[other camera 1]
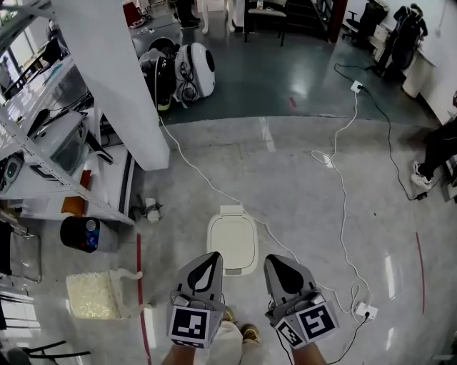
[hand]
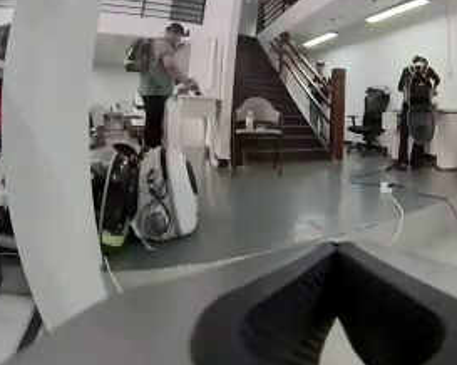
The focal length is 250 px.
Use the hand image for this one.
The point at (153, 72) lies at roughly 2.5 m from the camera.
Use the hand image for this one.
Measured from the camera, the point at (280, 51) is 4.3 m away.
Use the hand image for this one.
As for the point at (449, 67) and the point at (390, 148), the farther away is the point at (390, 148).
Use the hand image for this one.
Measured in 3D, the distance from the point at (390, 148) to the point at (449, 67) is 1.4 m.
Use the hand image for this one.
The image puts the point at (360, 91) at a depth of 3.7 m.
